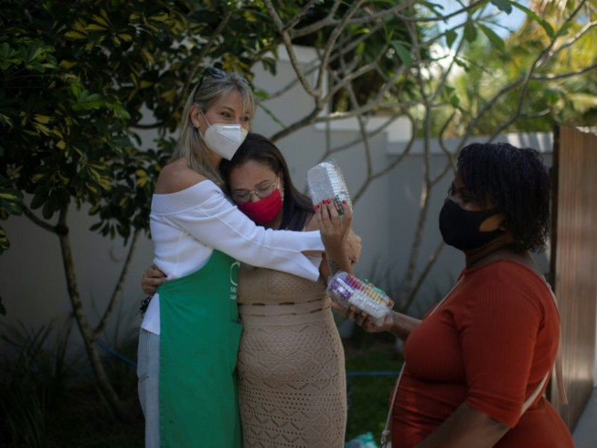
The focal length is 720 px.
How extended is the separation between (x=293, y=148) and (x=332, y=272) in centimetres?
498

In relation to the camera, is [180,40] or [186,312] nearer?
[186,312]

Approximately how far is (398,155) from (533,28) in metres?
3.45

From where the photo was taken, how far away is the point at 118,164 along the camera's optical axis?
13.3 feet

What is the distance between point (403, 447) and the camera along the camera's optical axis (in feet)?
6.96

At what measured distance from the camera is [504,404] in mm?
1800

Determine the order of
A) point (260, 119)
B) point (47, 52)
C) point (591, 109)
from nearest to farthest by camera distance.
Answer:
point (47, 52)
point (260, 119)
point (591, 109)

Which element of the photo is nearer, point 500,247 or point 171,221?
point 500,247

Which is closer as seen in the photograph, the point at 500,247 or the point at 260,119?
the point at 500,247

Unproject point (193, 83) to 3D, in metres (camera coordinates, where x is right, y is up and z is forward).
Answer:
(-0.69, 0.91, 4.68)

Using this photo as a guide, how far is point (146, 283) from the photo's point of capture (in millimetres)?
2598

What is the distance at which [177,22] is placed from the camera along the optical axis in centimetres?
383

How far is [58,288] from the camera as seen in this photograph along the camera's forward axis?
545 centimetres

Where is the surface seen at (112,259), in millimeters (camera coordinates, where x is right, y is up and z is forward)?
(-1499, -284, 5796)

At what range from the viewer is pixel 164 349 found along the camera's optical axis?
2499 millimetres

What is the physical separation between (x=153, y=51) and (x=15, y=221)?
1.78 meters

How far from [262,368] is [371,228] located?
609 cm

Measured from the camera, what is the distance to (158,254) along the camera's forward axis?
2606mm

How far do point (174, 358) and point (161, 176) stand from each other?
0.65m

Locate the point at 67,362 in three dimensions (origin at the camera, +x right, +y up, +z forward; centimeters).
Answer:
(-171, -102, 530)

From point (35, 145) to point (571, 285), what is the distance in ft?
11.3

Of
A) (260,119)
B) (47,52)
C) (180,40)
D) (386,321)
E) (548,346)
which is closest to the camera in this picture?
(548,346)

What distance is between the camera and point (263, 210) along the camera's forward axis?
267cm
